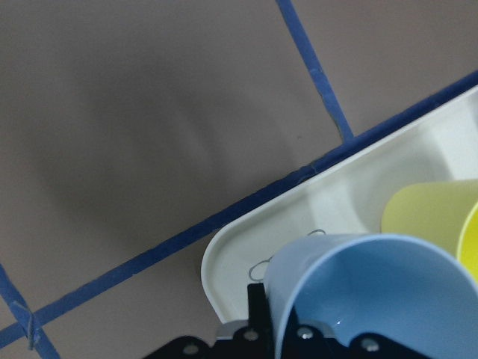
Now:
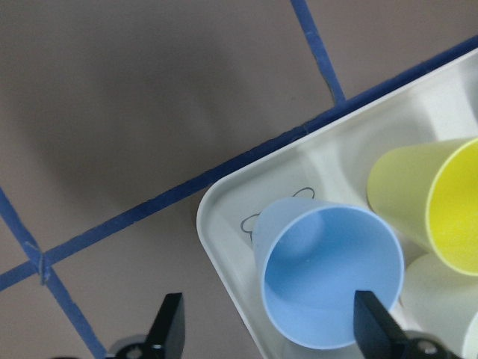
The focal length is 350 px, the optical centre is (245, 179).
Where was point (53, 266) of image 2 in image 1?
[43, 327]
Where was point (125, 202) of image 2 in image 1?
[122, 253]
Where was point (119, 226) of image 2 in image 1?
[116, 280]
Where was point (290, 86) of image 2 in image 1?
[296, 124]
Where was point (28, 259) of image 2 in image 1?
[16, 320]
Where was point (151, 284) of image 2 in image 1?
[151, 343]
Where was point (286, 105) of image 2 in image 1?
[292, 144]
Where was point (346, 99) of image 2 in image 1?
[355, 136]
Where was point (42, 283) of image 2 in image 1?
[30, 347]
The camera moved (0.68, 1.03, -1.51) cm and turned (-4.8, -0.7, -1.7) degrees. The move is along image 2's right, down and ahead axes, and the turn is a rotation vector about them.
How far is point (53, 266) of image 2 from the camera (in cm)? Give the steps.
Same point in image 1: (43, 327)
Lens distortion: small
Corrected for the turn = (43, 327) rotated by (4.8, 0.7, 1.7) degrees = (51, 287)
Parallax in y = 287 - 266 = 21 px
Pixels from centre = 287 - 179 = 108 px
Depth = (focal length * move down - pixels from centre * move ahead) / parallax = (350 * 1.03 - 108 * (-1.51)) / 21 = (360.5 - (-163.08)) / 21 = 523.58 / 21 = 24.9 cm
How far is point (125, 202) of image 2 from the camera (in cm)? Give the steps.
Same point in image 1: (122, 253)
Lens distortion: small
Corrected for the turn = (122, 253) rotated by (4.8, 0.7, 1.7) degrees = (127, 219)
Parallax in y = 219 - 202 = 17 px
Pixels from centre = 219 - 179 = 40 px
Depth = (focal length * move down - pixels from centre * move ahead) / parallax = (350 * 1.03 - 40 * (-1.51)) / 17 = (360.5 - (-60.4)) / 17 = 420.9 / 17 = 24.8 cm
